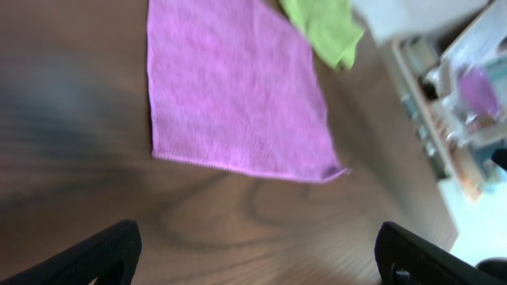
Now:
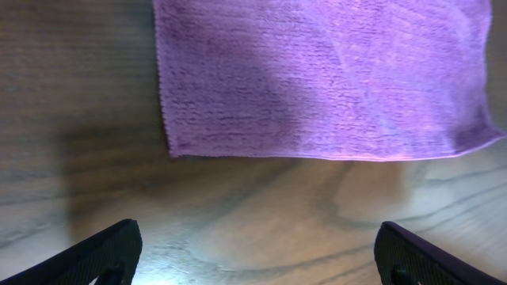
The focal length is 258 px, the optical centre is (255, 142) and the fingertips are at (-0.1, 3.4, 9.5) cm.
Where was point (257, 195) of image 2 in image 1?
[204, 190]
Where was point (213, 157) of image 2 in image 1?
[177, 160]
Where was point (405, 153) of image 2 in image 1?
[293, 175]
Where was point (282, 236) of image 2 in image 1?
[221, 221]
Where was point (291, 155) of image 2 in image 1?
[225, 167]
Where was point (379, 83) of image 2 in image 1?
[273, 134]
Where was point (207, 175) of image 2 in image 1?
[174, 171]
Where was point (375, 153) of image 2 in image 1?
[275, 172]
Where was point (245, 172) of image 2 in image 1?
[195, 176]
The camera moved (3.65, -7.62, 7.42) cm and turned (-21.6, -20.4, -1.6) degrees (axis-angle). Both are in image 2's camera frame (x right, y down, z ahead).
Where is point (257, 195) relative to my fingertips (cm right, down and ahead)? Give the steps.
Match in image 1: (204, 190)
Lens distortion: small
Corrected for the turn = (204, 190) rotated by (21.6, 20.4, 1.6) degrees = (298, 90)
Parallax in y = 90 − 195 = -105 px
Pixels from centre = 90 − 142 = -52 px
Depth = (focal length × move down − pixels from centre × move ahead) / parallax = (258 × (-7.62) − (-52) × 7.42) / (-105) = (-1965.96 − (-385.84)) / (-105) = -1580.12 / (-105) = 15.0 cm
Right of the camera = (x − centre x) × depth / focal length = (257 − 255) × 15.0 / 258 = 0.1 cm
Down from the camera = (y − centre y) × depth / focal length = (195 − 142) × 15.0 / 258 = 3.1 cm
Offset = (right, down, depth) − fingertips = (0.1, 3.1, 15.0) − (-0.1, 3.4, 9.5) = (0.2, -0.3, 5.5) cm
Is that point where the fingertips would close? no
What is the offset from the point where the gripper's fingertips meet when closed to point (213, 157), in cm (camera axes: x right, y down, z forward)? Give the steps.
Match in image 1: (177, 160)
Lens distortion: small
Corrected for the turn = (177, 160) rotated by (21.6, 20.4, 1.6) degrees = (272, 59)
Parallax in y = 59 − 157 = -98 px
Pixels from centre = 59 − 142 = -83 px
Depth = (focal length × move down − pixels from centre × move ahead) / parallax = (258 × (-7.62) − (-83) × 7.42) / (-98) = (-1965.96 − (-615.86)) / (-98) = -1350.1 / (-98) = 13.8 cm
Right of the camera = (x − centre x) × depth / focal length = (213 − 255) × 13.8 / 258 = -2.2 cm
Down from the camera = (y − centre y) × depth / focal length = (157 − 142) × 13.8 / 258 = 0.8 cm
Offset = (right, down, depth) − fingertips = (-2.2, 0.8, 13.8) − (-0.1, 3.4, 9.5) = (-2.1, -2.6, 4.3) cm
Is that point where the fingertips would close? no
